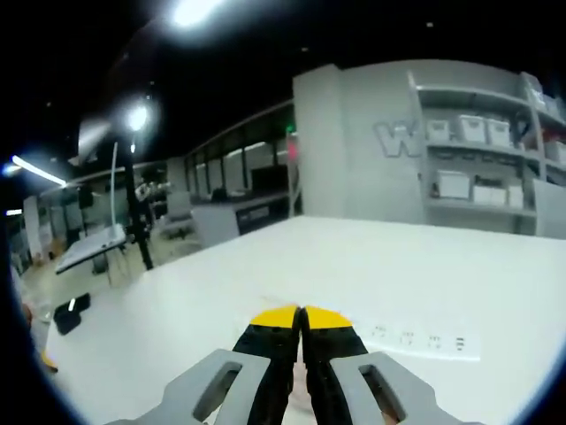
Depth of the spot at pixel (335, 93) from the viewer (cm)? ~205.2 centimeters
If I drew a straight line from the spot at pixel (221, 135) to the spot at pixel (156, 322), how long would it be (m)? ~4.524 meters
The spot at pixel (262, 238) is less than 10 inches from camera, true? no
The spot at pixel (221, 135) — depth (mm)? ~3888 millimeters
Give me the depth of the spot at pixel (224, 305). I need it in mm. ~308 millimeters
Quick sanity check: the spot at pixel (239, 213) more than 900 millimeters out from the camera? yes
